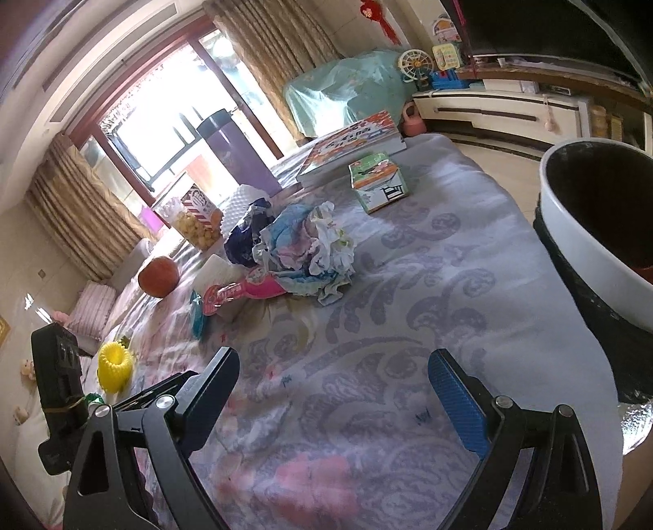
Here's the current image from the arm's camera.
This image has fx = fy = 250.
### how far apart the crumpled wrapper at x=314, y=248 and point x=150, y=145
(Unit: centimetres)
357.8 cm

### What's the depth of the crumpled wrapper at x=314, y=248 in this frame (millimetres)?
156 mm

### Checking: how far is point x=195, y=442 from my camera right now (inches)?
2.4 in

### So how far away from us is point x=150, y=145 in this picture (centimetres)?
227.2 cm

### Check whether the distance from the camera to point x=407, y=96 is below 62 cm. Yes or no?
no

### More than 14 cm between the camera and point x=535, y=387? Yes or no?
no

